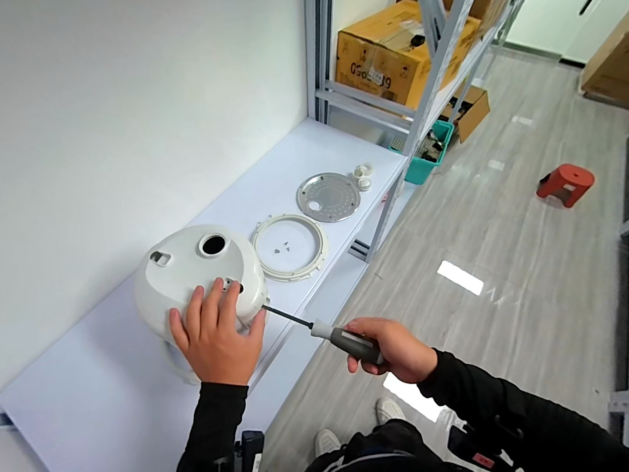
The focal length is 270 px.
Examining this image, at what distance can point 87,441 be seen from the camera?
19.99 inches

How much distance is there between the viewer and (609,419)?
1288 millimetres

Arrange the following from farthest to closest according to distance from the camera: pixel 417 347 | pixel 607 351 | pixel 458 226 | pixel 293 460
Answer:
pixel 458 226
pixel 607 351
pixel 293 460
pixel 417 347

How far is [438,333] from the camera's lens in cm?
156.2

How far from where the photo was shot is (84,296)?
70.9cm

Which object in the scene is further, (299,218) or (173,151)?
(173,151)

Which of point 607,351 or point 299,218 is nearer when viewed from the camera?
point 299,218

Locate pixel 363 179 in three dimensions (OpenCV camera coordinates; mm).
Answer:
(151, -173, 826)

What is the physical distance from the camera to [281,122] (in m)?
0.965

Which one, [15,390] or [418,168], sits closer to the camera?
[15,390]

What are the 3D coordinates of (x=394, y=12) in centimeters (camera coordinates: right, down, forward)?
(31.9, -88.8, 106.6)

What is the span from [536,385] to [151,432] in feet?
5.845

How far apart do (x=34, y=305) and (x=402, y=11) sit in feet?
4.952

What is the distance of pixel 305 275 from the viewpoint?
658 mm

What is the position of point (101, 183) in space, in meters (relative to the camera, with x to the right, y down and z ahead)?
(-0.578, -0.141, 0.728)

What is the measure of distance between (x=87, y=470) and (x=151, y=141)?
770mm

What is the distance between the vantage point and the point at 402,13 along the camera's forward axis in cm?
105.9

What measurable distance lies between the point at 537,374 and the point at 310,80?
1830 mm

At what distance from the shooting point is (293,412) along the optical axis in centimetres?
133.8

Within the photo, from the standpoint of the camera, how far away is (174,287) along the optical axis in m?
0.422

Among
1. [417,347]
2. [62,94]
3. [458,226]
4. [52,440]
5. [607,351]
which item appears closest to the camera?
[417,347]

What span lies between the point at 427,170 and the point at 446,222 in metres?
0.445

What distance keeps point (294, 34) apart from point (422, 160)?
1251mm
